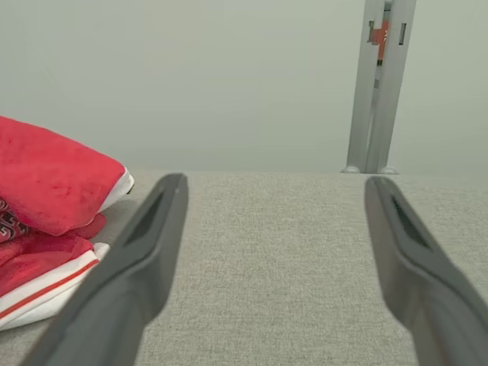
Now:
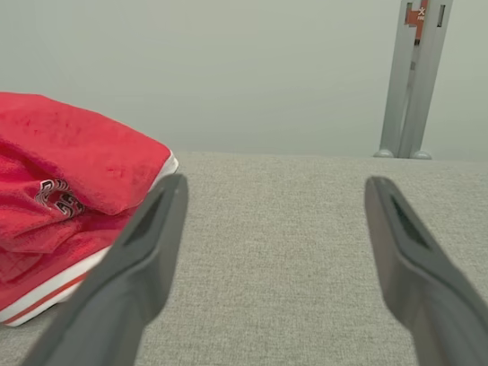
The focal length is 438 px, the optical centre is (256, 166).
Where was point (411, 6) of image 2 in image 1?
[373, 25]
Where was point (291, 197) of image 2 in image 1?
[251, 214]
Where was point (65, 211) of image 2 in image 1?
[4, 232]
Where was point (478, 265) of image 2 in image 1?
hidden
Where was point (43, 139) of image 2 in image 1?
out of view
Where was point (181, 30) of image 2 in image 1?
[144, 48]
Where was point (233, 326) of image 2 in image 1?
[186, 352]
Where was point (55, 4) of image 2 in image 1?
[13, 20]
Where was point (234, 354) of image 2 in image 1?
out of view
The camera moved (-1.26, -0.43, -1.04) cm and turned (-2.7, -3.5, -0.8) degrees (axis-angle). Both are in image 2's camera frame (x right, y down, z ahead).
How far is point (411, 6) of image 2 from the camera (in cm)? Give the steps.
Same point in image 1: (373, 25)
Lens distortion: small
With the camera's turn undone = (373, 25) rotated by (2.7, 3.5, 0.8) degrees = (407, 1)
Parallax in y = 1 - 6 = -5 px, too small to triangulate
Depth by eye: about 68.9 cm
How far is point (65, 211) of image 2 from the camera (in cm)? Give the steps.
Same point in image 1: (4, 232)
Lens distortion: small
With the camera's turn undone = (4, 232) rotated by (2.7, 3.5, 0.8) degrees = (39, 206)
Parallax in x = 39 - 65 = -26 px
Pixels from centre = 39 - 256 = -217 px
Depth = (focal length * move right - pixels from centre * move ahead) / parallax = (438 * (-1.26) - (-217) * (-1.04)) / (-26) = (-551.88 - 225.68) / (-26) = -777.56 / (-26) = 29.9 cm
